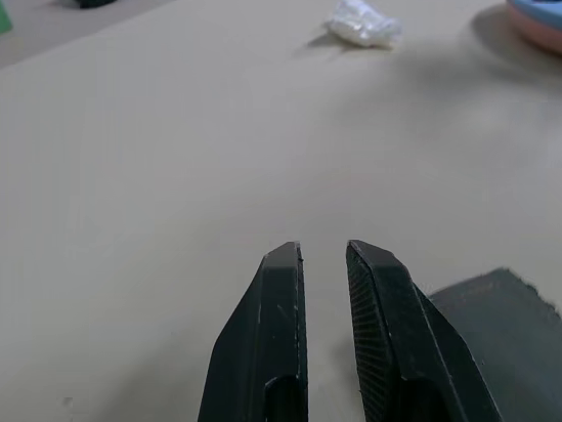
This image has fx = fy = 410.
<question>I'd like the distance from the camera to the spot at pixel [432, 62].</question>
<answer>31.2 cm</answer>
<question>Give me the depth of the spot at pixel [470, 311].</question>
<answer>13.0 cm</answer>
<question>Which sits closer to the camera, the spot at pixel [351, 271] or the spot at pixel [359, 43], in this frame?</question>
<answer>the spot at pixel [351, 271]</answer>
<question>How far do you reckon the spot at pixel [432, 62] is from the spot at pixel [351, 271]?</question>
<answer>27.3 cm</answer>
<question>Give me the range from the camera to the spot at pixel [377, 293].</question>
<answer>7.1 cm</answer>
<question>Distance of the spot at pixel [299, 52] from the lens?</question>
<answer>33.4 cm</answer>
